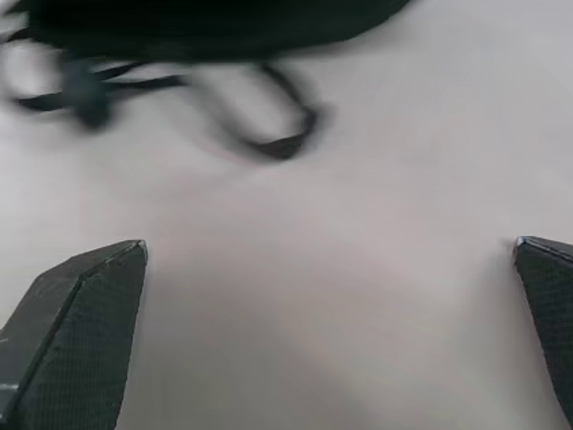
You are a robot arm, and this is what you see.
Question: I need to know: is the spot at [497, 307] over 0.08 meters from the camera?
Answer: Yes

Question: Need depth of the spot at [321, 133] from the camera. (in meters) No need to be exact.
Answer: 0.12 meters

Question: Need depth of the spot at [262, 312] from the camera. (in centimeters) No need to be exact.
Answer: 10 centimeters

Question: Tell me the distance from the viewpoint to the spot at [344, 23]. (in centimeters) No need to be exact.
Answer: 13 centimeters

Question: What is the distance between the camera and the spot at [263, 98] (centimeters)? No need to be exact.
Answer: 13 centimeters

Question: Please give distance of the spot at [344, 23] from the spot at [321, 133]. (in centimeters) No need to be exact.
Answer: 3 centimeters

